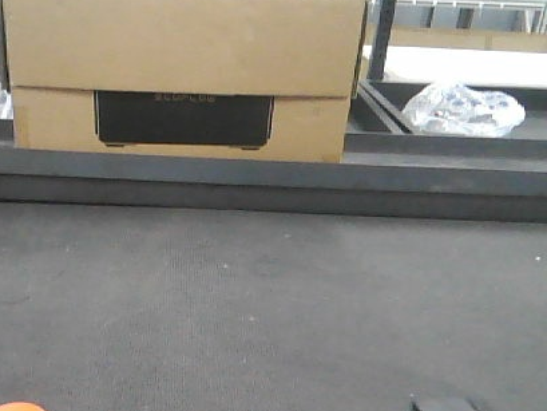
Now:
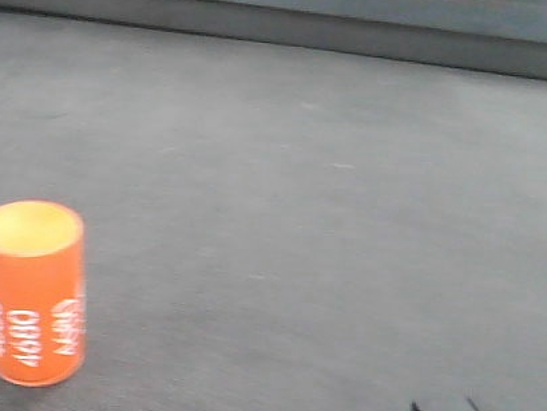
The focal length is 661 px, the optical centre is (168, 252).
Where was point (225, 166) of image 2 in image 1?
[158, 330]
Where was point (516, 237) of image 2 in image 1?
[381, 368]
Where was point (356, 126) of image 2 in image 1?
[261, 280]
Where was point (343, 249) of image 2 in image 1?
[249, 394]
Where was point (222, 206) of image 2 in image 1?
[157, 367]
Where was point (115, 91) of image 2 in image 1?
[68, 270]
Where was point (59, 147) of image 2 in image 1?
[26, 329]
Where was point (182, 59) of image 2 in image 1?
[120, 232]
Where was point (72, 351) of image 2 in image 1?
out of view
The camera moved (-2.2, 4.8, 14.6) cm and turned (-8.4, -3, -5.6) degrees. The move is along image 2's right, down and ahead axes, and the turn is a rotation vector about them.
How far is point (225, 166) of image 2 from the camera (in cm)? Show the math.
Match in image 1: (158, 330)
Lens distortion: small
Without the rotation = (158, 330) rotated by (8.4, 3, 5.6) degrees = (190, 233)
Shift in y = 233 - 166 = 67 px
Pixels from centre = 233 - 252 = -19 px
Depth = (focal length * move down - pixels from centre * move ahead) / shift = (661 * 4.8 - (-19) * 14.6) / 67 = (3172.8 - (-277.4)) / 67 = 3450.2 / 67 = 51.5 cm
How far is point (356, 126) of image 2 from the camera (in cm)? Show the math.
Match in image 1: (261, 280)
Lens distortion: small
Without the rotation = (261, 280) rotated by (8.4, 3, 5.6) degrees = (299, 194)
Shift in y = 194 - 126 = 68 px
Pixels from centre = 194 - 252 = -58 px
Depth = (focal length * move down - pixels from centre * move ahead) / shift = (661 * 4.8 - (-58) * 14.6) / 68 = (3172.8 - (-846.8)) / 68 = 4019.6 / 68 = 59.1 cm
